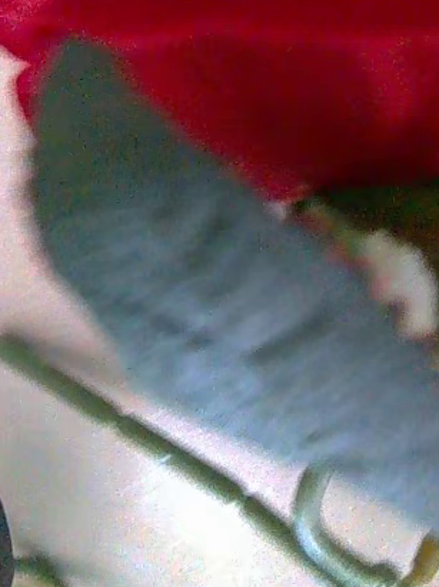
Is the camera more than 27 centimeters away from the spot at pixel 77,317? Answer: No
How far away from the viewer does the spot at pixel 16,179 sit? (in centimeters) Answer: 10.8 centimeters
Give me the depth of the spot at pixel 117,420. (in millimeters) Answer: 134 millimeters
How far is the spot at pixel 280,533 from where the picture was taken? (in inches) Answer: 5.7 inches
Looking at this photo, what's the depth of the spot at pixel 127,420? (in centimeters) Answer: 13.4 centimeters
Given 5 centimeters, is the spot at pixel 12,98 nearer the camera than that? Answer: No
